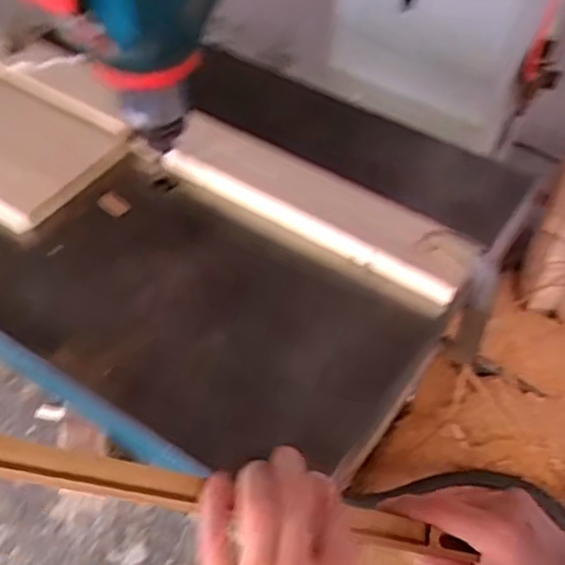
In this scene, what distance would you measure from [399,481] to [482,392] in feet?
1.118

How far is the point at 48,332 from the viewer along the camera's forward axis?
0.723 metres

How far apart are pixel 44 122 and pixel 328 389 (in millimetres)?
571

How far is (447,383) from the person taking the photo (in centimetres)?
165.1

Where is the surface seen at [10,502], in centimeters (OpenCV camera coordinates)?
(-67.3, 54.7, 153.4)

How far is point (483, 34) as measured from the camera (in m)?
1.322

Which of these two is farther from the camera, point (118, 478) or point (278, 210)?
point (278, 210)

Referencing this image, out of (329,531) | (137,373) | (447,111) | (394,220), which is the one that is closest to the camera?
(329,531)

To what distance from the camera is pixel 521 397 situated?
159.3cm

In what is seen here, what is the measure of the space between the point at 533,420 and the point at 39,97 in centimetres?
128.2

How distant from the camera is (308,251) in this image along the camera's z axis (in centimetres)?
83.3

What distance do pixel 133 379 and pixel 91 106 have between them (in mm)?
441

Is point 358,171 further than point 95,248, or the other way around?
point 358,171

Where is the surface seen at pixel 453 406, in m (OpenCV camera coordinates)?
(0.443, 0.326, 1.630)

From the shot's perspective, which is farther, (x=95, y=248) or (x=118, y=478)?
(x=95, y=248)

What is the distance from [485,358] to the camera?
1631 millimetres

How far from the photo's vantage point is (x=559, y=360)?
5.070 ft

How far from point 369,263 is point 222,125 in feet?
0.969

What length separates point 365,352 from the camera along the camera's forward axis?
0.754m

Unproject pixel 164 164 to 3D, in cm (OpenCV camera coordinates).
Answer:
(-15.7, -15.0, 90.1)

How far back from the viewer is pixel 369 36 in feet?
4.584

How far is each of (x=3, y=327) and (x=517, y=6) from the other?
3.554 ft

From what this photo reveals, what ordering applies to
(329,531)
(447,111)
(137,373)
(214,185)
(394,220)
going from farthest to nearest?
(447,111) > (214,185) > (394,220) > (137,373) > (329,531)
